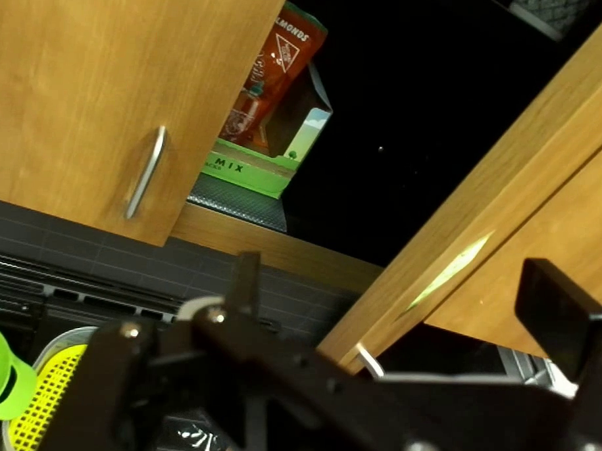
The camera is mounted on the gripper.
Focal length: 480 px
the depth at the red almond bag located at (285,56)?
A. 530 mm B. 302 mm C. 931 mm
A
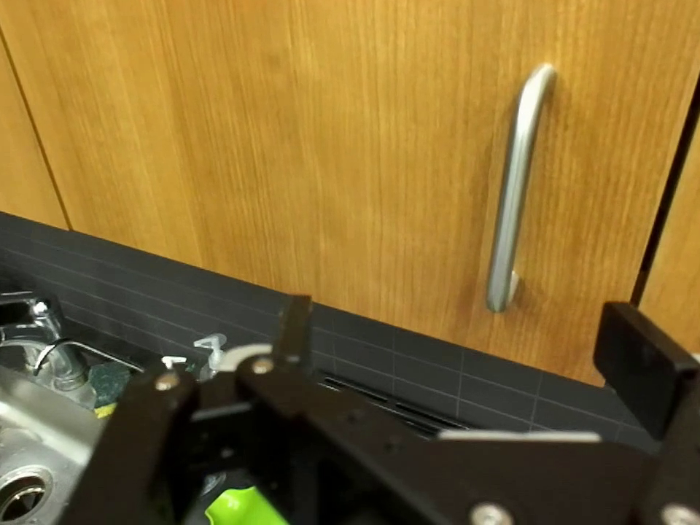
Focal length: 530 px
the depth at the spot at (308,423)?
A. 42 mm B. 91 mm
B
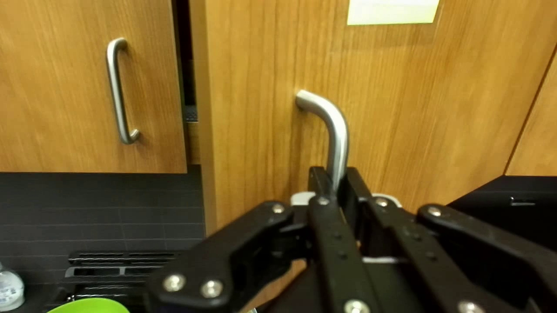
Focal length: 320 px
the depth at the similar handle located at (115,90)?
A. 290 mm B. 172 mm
A
